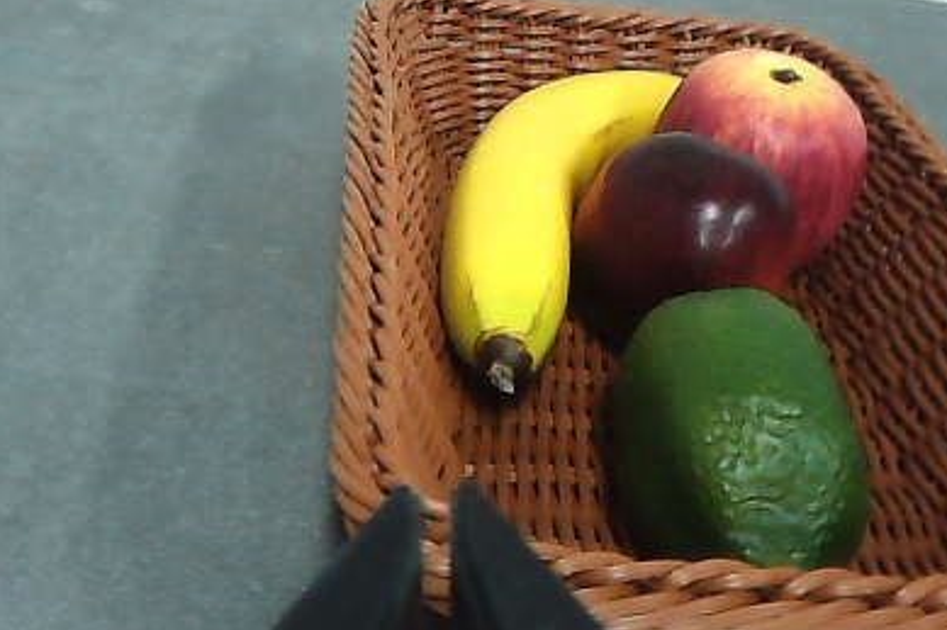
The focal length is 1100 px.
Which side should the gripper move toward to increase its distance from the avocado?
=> left
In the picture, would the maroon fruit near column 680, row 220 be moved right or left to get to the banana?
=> left
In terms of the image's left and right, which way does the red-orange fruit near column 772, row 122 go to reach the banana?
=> left
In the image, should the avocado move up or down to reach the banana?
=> up
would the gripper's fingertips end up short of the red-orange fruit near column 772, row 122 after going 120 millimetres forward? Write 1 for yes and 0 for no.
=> 1
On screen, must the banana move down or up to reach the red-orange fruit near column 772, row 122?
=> up
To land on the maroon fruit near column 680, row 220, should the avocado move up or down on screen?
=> up
